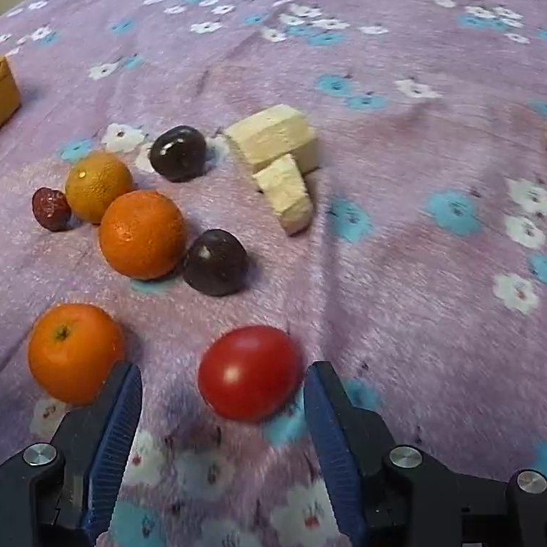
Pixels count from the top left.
1. If someone denied that the red tomato seen at (250,369) is farther from the camera than the red fruit seen at (51,210), would they be right or wrong?
a. right
b. wrong
a
2. A gripper starting at the camera moves straight at a fixed speed. Which of the orange seen at (75,347) or the red fruit seen at (51,210) takes less time to reach?
a. the orange
b. the red fruit
a
3. Looking through the camera, which side of the red tomato seen at (250,369) does the red fruit seen at (51,210) sit on, right or left?
a. right
b. left
b
4. A horizontal scan of the image sees the red fruit seen at (51,210) before the red tomato seen at (250,369). At which edge, right or left, does the scan finish?
a. right
b. left
a
